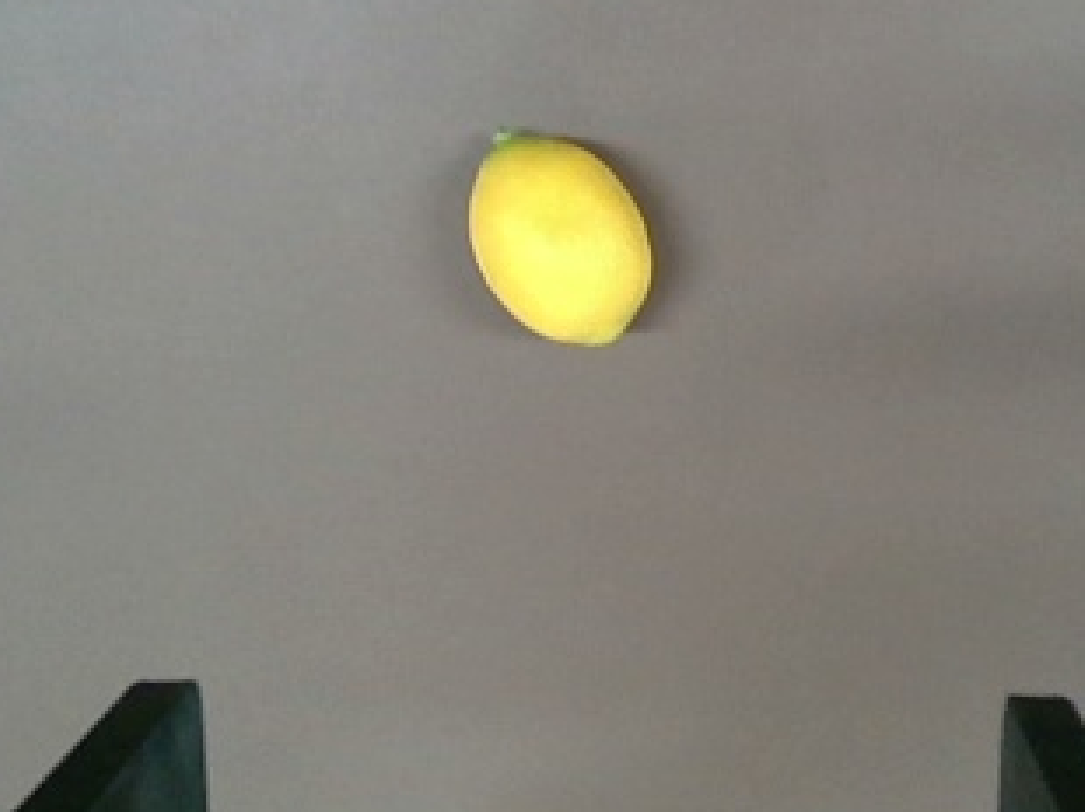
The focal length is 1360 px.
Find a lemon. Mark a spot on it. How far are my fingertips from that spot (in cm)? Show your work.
Where the fingertips would meet: pixel (604, 762), depth: about 16.4 cm
Lemon: pixel (558, 232), depth: about 52.1 cm
Ahead = object depth - fingertip depth = 52.1 - 16.4 = 35.7 cm
Right of the fingertips: about -4.0 cm
Down from the fingertips: about -6.9 cm
Distance = sqrt(ahead^2 + right^2 + down^2) = sqrt(35.7^2 + (-4.0)^2 + (-6.9)^2) = 36.6 cm
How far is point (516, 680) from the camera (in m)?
0.610
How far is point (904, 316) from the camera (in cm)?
58.8
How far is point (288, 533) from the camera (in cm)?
59.6
